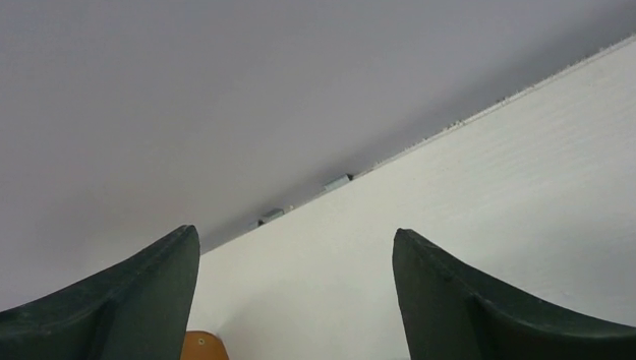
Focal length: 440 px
Prompt: The point at <105, 185>: more than 120 mm from the lens or not? Yes or no?
Response: Yes.

Prompt: which one closer to camera, the point at <428, 244> or the point at <417, 28>?
Response: The point at <428, 244>.

Prompt: So how much further back is the point at <140, 173> than the point at <596, 166>, then?
Response: 76 mm.

Prompt: Depth of the point at <616, 9> from the viewer?
Response: 179 mm.

Prompt: Tell me how far into the scene the point at <403, 128> sits, measured from the camera.
Response: 257 mm.

Prompt: Find the distance between the point at <403, 128> and the point at <616, 9>.
Response: 112 mm.

Prompt: I'm wondering how far the point at <417, 28> is from the point at <428, 244>.
Response: 95 mm.

